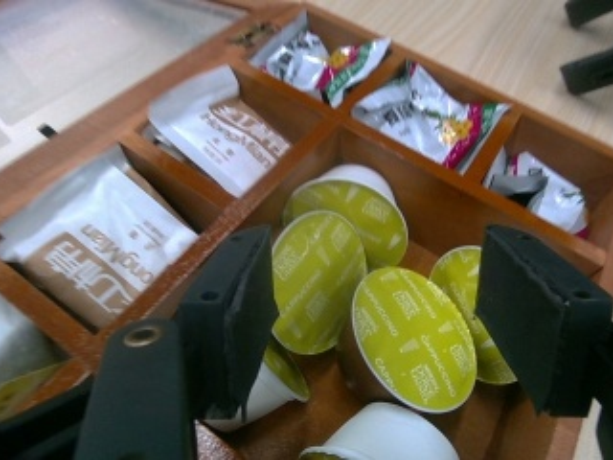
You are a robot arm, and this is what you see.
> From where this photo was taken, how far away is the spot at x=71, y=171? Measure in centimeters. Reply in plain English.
The spot at x=71, y=171 lies at roughly 15.8cm from the camera.
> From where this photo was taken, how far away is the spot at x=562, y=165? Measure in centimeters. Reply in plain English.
The spot at x=562, y=165 lies at roughly 19.5cm from the camera.
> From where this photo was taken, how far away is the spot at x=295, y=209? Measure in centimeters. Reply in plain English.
The spot at x=295, y=209 lies at roughly 17.1cm from the camera.
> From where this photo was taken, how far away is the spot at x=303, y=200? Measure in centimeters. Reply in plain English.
The spot at x=303, y=200 lies at roughly 16.8cm from the camera.
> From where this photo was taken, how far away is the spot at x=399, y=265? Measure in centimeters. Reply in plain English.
The spot at x=399, y=265 lies at roughly 19.8cm from the camera.
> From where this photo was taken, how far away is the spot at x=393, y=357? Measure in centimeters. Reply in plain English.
The spot at x=393, y=357 lies at roughly 13.4cm from the camera.
